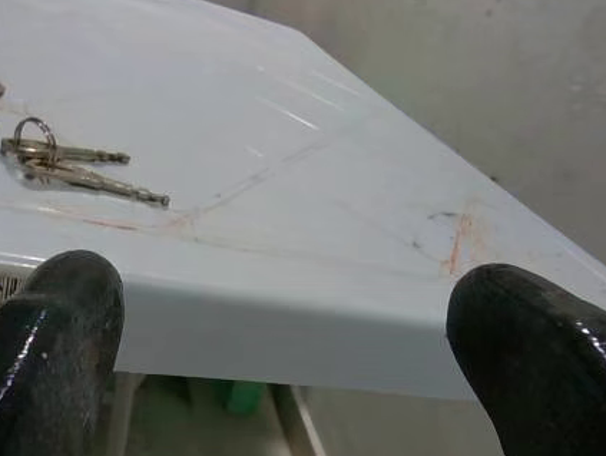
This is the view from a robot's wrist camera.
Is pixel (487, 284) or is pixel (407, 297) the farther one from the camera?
pixel (407, 297)

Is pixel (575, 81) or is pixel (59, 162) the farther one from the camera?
pixel (575, 81)

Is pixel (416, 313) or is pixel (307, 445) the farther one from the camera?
pixel (307, 445)

